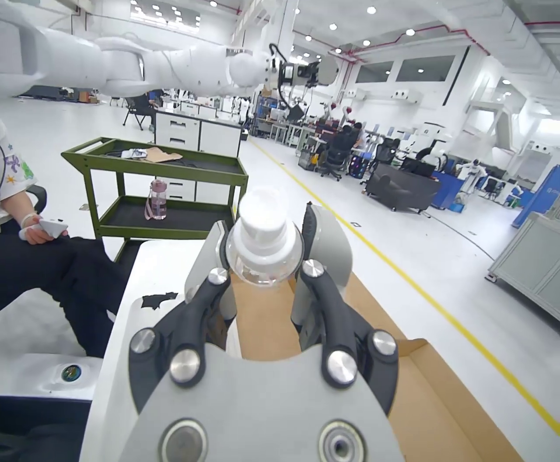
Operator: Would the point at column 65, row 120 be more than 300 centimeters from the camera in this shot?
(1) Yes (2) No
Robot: 1
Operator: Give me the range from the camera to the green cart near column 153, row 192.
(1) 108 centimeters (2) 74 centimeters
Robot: 1
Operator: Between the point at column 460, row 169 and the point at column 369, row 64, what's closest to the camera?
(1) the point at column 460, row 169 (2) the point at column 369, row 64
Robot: 1
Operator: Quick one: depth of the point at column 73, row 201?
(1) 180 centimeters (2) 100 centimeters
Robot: 1
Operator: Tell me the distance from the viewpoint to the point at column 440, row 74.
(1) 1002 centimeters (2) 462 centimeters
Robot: 2
